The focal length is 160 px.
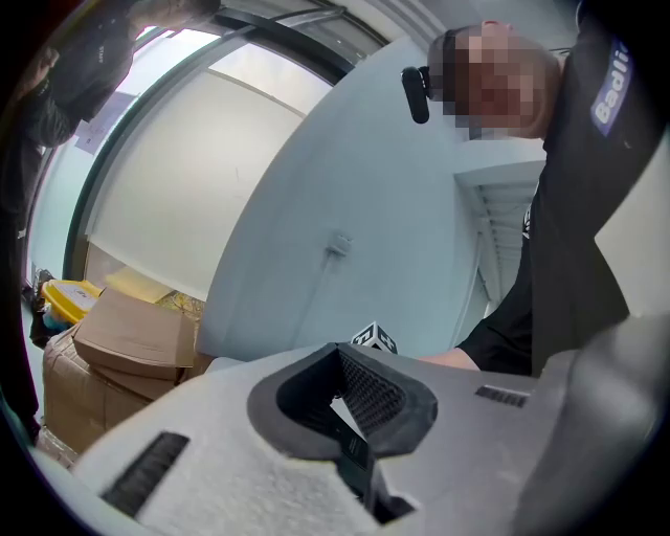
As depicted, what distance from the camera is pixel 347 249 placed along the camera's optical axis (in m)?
0.62

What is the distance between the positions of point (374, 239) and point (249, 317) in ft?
1.89

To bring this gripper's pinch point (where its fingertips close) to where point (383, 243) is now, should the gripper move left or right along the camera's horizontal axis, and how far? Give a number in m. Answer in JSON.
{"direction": "right", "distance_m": 0.217}

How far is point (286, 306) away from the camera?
526mm

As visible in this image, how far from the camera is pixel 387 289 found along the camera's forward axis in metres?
0.76

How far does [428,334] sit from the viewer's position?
103.9cm

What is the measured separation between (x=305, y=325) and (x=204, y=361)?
36.3cm

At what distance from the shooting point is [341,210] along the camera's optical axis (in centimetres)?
59.2

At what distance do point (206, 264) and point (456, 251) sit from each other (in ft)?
5.62

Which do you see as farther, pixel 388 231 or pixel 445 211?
pixel 445 211

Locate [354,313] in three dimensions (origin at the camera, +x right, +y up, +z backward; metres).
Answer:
(0.085, -0.207, -0.674)

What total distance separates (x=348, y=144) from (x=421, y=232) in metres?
0.61

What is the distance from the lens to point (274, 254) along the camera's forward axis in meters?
0.49

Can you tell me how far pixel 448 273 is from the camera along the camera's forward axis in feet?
3.53

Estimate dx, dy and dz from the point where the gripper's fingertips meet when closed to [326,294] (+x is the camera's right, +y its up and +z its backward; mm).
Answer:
(-43, -55, -489)

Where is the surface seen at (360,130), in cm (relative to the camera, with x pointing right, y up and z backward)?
(11.7, 62.6, -58.7)

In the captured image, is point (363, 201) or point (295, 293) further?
point (363, 201)

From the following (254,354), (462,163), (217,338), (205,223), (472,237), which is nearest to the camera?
(217,338)

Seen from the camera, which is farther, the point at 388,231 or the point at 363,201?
the point at 388,231

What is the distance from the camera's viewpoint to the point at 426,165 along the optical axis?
2.728 ft

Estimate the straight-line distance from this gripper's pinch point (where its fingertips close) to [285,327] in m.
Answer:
0.49

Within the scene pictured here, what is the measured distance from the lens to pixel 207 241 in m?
0.63

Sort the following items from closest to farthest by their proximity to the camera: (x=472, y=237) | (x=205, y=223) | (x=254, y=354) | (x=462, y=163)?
(x=254, y=354) → (x=205, y=223) → (x=462, y=163) → (x=472, y=237)

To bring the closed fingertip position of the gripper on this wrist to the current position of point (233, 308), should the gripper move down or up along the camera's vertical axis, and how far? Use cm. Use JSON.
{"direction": "down", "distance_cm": 7.6}

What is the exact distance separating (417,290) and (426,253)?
233 mm

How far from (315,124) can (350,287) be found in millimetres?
678

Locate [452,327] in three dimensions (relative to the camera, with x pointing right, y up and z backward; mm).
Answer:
(1167, -603, -1300)
